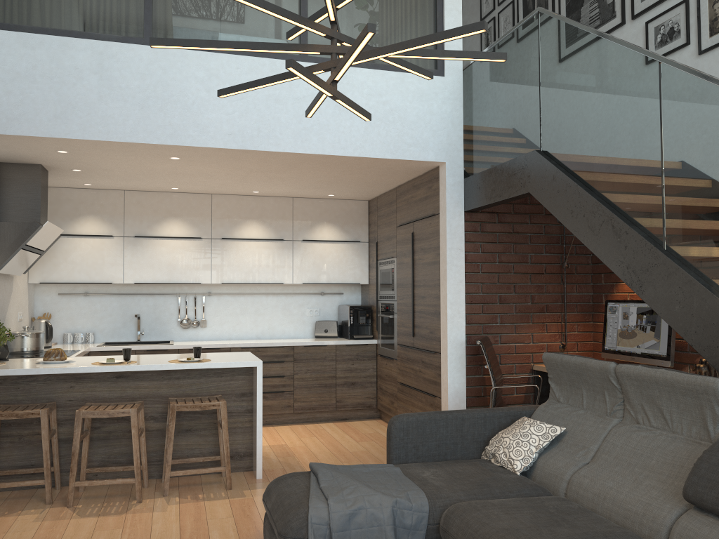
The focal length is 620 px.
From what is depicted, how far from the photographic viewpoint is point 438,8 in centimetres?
509

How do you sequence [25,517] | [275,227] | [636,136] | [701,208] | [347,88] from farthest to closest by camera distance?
1. [275,227]
2. [347,88]
3. [25,517]
4. [636,136]
5. [701,208]

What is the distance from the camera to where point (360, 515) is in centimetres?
267

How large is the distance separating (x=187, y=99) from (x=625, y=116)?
9.59 feet

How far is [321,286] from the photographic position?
23.5 feet

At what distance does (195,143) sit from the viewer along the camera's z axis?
447 cm

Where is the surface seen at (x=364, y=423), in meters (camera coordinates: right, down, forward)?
(0.05, 1.60, 6.45)

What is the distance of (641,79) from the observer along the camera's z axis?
320 centimetres

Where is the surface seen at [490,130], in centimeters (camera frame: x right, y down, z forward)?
(100, -106, 474)

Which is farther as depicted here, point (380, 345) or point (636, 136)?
point (380, 345)

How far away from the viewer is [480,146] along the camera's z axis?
192 inches

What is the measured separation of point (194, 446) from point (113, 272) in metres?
2.41

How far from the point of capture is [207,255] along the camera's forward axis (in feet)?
21.3

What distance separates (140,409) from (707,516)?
131 inches

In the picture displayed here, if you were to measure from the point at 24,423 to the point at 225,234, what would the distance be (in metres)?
2.83

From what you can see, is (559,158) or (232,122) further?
(232,122)

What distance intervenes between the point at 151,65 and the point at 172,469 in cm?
291

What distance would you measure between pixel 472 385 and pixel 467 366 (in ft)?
0.53

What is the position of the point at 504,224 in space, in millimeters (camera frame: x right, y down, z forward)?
(1201, -369, 5158)

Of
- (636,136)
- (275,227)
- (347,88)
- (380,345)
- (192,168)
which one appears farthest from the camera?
(380,345)

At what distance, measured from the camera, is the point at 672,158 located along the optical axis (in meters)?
3.00

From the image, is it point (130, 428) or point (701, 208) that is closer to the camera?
point (701, 208)

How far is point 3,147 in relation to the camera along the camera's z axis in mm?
4471
